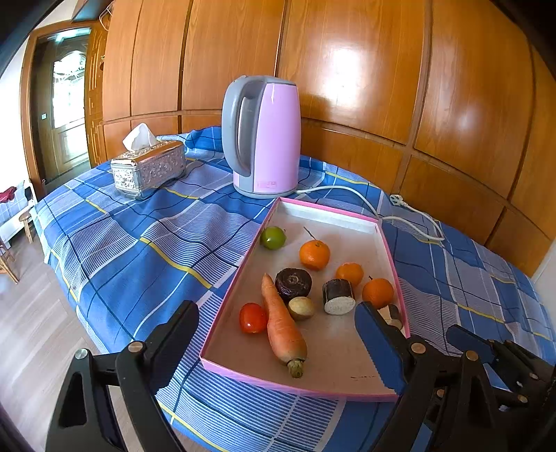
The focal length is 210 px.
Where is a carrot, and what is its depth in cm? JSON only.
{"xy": [288, 346], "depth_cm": 16.1}
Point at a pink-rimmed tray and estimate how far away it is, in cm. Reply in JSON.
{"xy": [338, 369], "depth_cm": 16.9}
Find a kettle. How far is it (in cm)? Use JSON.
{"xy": [261, 115], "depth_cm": 32.3}
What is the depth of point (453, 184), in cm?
41.6
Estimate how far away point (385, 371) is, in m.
0.065
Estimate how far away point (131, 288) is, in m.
0.211
